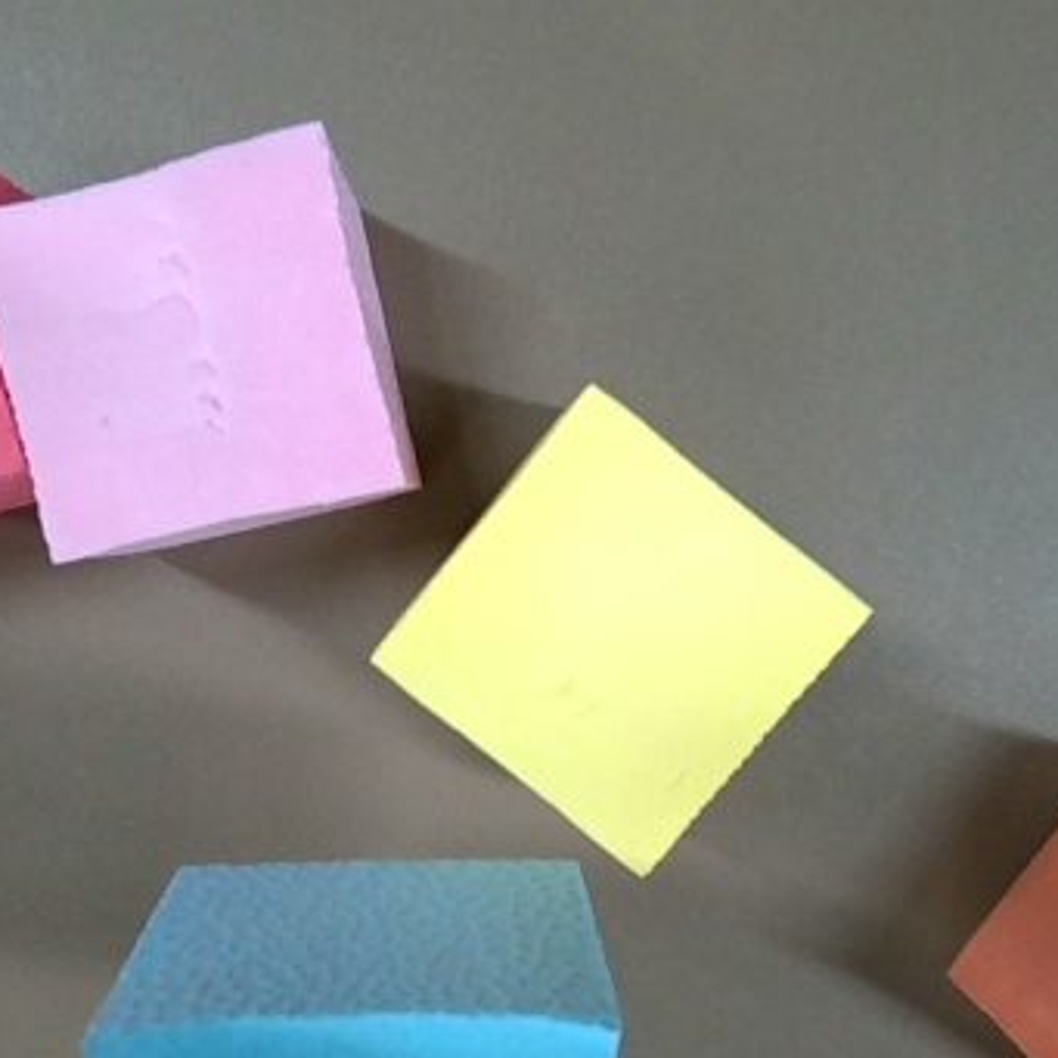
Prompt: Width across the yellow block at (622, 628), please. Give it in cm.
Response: 6 cm, roughly.

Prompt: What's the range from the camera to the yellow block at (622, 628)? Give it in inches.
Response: The yellow block at (622, 628) sits about 8 in away.

